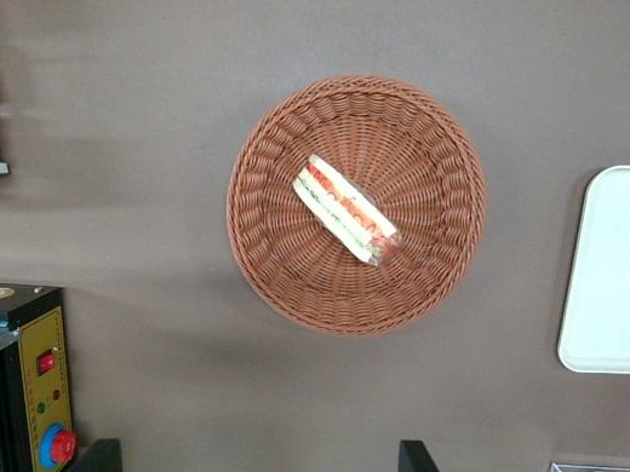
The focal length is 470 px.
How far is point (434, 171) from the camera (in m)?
0.560
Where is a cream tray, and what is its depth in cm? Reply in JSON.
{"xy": [629, 268], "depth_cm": 59.0}
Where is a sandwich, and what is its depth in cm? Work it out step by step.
Pixel: (347, 209)
Edges: (326, 228), (361, 193)
Apparent size = sqrt((361 - 326)^2 + (228 - 193)^2) = 49 px
True size: about 5.2 cm
Distance from the camera = focal length * true size / apparent size = 470 * 5.2 / 49 = 49.9 cm
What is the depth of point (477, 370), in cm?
63.9
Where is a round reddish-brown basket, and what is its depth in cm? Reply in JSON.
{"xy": [273, 242], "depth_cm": 59.3}
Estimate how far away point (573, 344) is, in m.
0.620
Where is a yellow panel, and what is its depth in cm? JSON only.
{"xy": [43, 387], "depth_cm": 59.4}
